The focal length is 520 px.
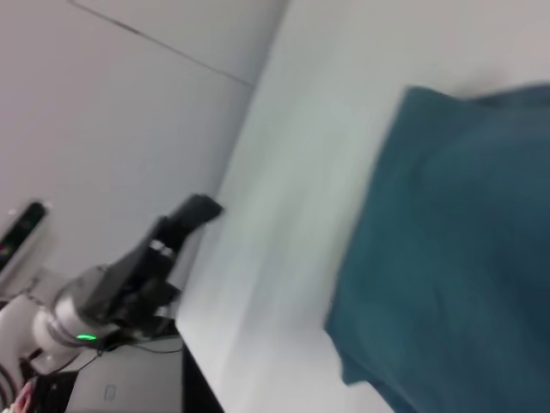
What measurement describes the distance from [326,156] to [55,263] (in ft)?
1.631

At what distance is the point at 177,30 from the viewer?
79.6 cm

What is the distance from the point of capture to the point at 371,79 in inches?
19.19

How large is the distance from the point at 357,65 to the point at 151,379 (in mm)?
1515

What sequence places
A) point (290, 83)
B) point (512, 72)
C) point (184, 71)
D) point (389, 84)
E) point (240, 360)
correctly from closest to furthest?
point (512, 72), point (389, 84), point (240, 360), point (290, 83), point (184, 71)

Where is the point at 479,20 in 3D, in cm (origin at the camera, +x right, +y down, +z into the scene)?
(14.2, -13.4, 37.5)

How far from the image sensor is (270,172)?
0.640 metres

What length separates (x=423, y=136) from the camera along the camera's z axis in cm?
35.9

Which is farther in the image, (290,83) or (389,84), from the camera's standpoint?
(290,83)

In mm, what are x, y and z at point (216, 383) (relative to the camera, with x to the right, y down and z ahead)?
(-72, 200, 598)

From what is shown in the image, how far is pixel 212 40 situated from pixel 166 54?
77 mm

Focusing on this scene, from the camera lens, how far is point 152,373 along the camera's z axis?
175.5 centimetres

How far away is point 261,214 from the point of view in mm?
624

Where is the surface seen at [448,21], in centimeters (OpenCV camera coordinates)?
(13.0, -14.5, 40.9)

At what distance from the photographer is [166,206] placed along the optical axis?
847 mm

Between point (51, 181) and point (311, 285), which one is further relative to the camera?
point (51, 181)

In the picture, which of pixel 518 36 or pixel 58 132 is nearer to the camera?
pixel 518 36

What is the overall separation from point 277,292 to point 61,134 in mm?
438

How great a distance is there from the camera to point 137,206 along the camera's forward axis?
0.830 m

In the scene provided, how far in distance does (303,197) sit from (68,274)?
45.5 centimetres

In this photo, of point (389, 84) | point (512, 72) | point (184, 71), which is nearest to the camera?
point (512, 72)

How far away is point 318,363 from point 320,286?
0.065 m

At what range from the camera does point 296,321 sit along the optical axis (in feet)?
1.572
